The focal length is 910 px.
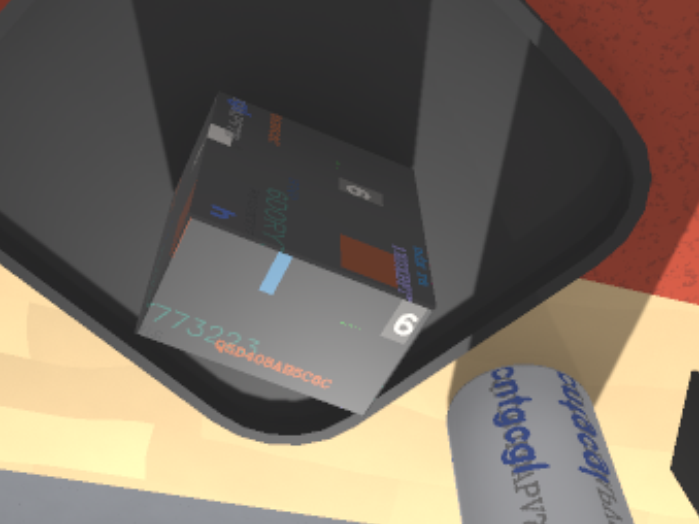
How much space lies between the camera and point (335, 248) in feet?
0.771

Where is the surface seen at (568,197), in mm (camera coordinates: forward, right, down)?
(300, 69, -21)

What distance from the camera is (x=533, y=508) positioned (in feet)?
0.952

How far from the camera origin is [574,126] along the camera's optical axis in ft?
0.936

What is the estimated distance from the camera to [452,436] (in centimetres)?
34.1

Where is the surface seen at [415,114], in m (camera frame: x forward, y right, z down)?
(0.281, 0.020, -0.046)

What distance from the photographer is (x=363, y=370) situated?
246 millimetres

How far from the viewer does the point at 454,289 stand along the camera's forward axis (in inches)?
12.63

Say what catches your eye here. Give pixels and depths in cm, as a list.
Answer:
- box [291, 258]: 22.5 cm
- tray [297, 27]: 26.4 cm

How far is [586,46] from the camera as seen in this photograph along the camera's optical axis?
27.3 centimetres

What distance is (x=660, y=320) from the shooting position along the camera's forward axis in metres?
0.334
